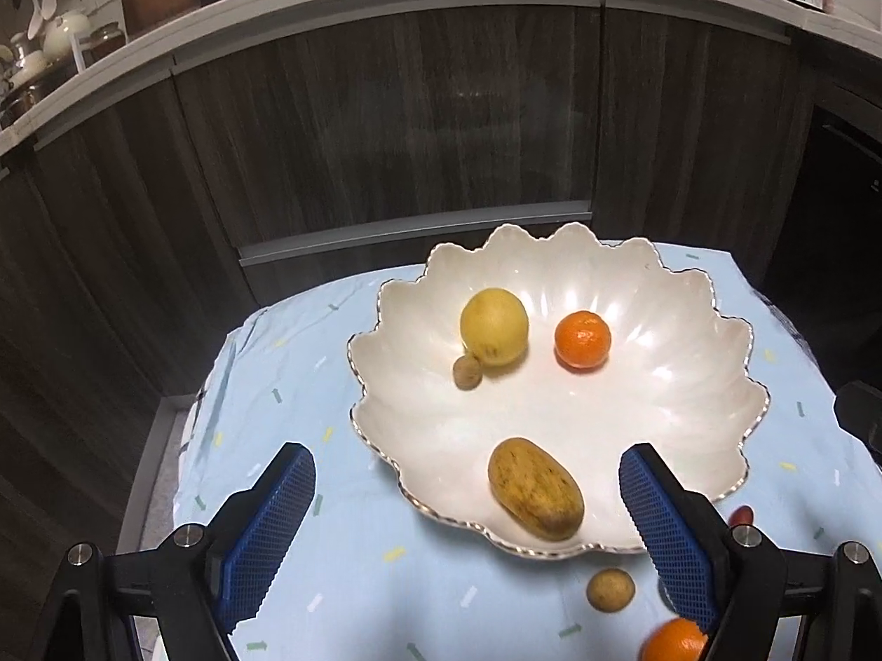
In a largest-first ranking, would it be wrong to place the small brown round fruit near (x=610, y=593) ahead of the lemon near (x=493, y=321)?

Yes.

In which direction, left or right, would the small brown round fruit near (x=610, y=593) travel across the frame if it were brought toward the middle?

Left.

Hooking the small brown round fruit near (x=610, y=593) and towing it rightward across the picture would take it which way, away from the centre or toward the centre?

Away from the centre.

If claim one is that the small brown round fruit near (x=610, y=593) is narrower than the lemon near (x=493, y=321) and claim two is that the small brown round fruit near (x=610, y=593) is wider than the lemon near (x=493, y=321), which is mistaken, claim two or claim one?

Claim two.

